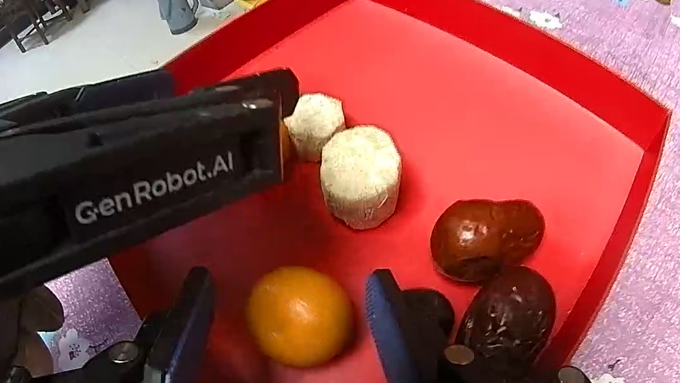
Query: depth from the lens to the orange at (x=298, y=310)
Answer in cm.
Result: Depth: 12.4 centimeters.
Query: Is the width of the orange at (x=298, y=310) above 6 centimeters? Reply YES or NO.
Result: NO
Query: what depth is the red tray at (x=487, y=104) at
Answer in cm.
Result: Approximately 19.0 centimeters.
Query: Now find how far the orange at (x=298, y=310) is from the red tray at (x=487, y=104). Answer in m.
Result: Approximately 0.147 meters.
